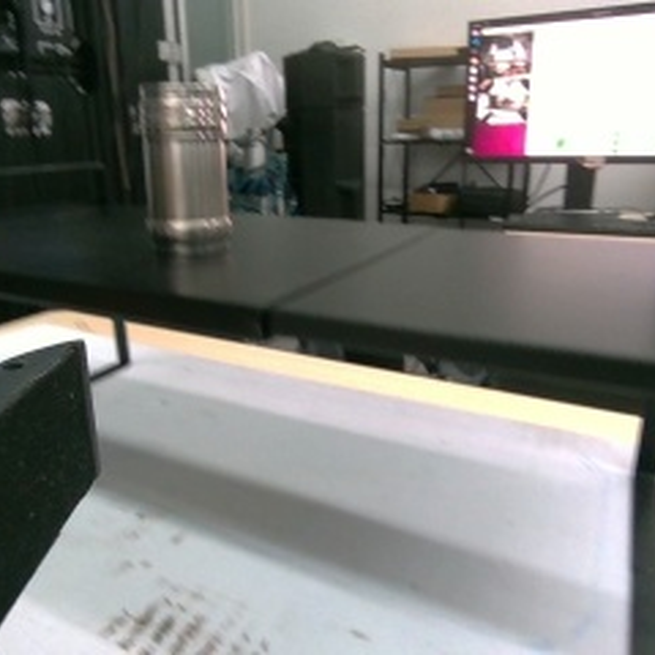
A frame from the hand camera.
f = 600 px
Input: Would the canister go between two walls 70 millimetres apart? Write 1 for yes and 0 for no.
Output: 1
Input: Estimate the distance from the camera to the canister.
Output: Somewhere near 279 millimetres.
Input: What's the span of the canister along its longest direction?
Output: Roughly 76 millimetres at its longest.
